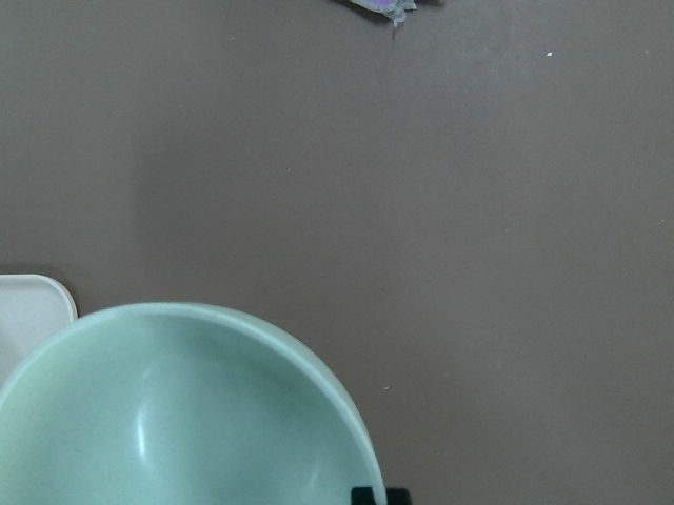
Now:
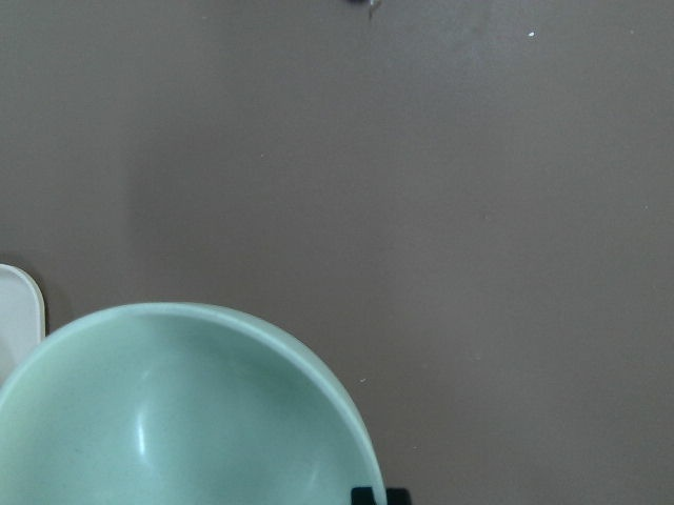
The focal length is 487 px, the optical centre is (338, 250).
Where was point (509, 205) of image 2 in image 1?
[528, 218]
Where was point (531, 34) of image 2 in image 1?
[549, 54]
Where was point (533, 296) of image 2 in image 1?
[552, 306]
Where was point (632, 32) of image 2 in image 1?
[647, 52]
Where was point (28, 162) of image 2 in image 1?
[63, 176]
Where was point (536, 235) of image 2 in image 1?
[555, 247]
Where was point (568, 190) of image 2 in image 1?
[585, 204]
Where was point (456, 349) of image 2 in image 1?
[477, 358]
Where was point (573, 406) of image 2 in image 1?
[591, 414]
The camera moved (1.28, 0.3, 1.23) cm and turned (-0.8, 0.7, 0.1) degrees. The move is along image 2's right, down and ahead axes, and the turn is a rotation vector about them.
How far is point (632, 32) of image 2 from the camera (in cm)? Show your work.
In image 1: (647, 52)
Lens distortion: small
Corrected for the turn = (647, 52) rotated by (0.8, -0.7, -0.1) degrees = (640, 45)
Parallax in y = 45 - 32 = 13 px
Pixels from centre = 45 - 250 = -205 px
Depth = (focal length * move down - pixels from centre * move ahead) / parallax = (487 * 0.3 - (-205) * 1.23) / 13 = (146.1 - (-252.15)) / 13 = 398.25 / 13 = 30.6 cm
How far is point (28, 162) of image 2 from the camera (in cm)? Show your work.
In image 1: (63, 176)
Lens distortion: small
Corrected for the turn = (63, 176) rotated by (0.8, -0.7, -0.1) degrees = (54, 169)
Parallax in x = 54 - 28 = 26 px
Pixels from centre = 54 - 338 = -284 px
Depth = (focal length * move right - pixels from centre * move ahead) / parallax = (487 * 1.28 - (-284) * 1.23) / 26 = (623.36 - (-349.32)) / 26 = 972.68 / 26 = 37.4 cm
